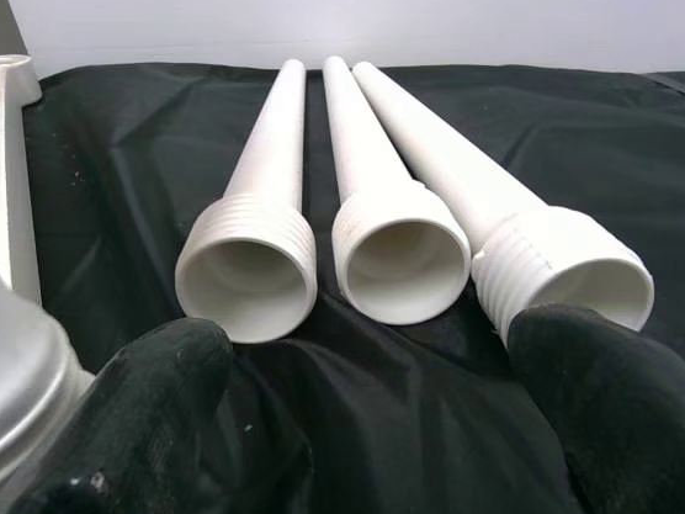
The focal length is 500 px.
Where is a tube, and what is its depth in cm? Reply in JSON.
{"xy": [541, 253], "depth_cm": 16.1}
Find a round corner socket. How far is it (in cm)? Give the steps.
Position in the image: (237, 237)
Edge pixels: (187, 239), (314, 298)
Apparent size = √((314 - 187)² + (298 - 239)²) = 140 px
Real size ≈ 5.1 cm
Depth = focal length × real size / apparent size = 500 × 5.1 / 140 = 18.2 cm
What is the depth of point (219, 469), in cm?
14.1
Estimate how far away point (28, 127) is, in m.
0.37
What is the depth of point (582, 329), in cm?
8.1
